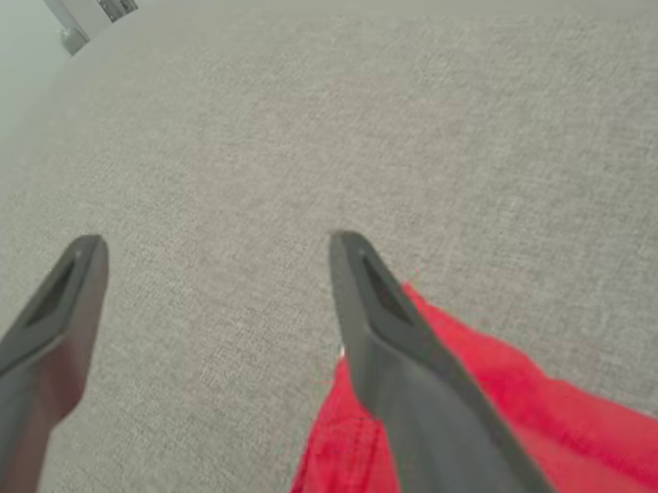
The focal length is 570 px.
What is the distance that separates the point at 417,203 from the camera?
0.251 m

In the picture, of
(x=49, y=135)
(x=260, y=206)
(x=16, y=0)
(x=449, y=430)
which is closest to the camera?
(x=449, y=430)

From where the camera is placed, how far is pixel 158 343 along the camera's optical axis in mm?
256

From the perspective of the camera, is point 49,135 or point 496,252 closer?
point 496,252

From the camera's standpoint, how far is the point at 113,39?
1.637 ft

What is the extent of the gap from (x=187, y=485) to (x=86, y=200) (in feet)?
0.675

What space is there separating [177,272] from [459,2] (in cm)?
21.8

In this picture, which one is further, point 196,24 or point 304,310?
point 196,24

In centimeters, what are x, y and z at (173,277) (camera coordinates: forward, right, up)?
(27.6, -7.7, -1.6)

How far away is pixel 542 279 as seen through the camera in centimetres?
21.4

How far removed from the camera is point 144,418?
0.236 m

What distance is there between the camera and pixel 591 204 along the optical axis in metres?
0.225

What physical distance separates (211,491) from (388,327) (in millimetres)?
153

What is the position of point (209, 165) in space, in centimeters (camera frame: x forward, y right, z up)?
(31.6, -6.7, 4.7)

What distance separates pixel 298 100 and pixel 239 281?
0.122 metres

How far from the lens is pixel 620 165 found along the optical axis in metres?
0.231

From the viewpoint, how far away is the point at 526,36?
29.3 centimetres
